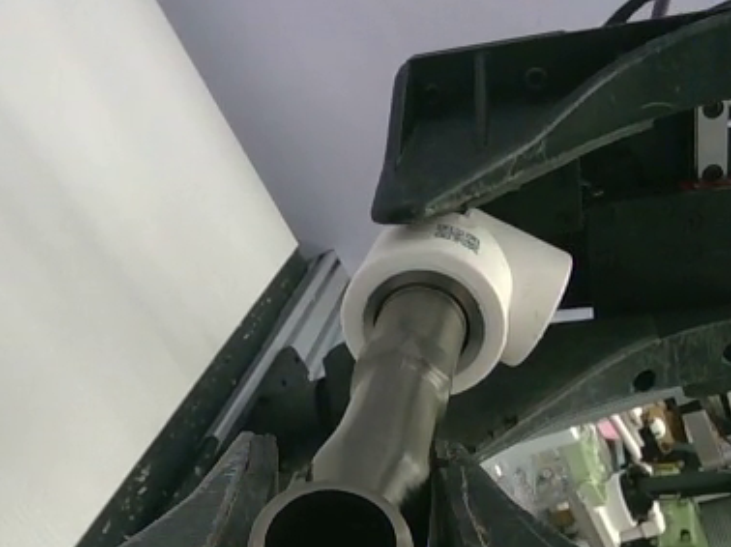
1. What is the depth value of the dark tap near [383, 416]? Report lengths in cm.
13.1 centimeters
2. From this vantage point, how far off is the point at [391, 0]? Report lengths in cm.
76.2 centimeters
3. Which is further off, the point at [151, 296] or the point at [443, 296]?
the point at [151, 296]
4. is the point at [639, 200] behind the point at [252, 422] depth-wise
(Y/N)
N
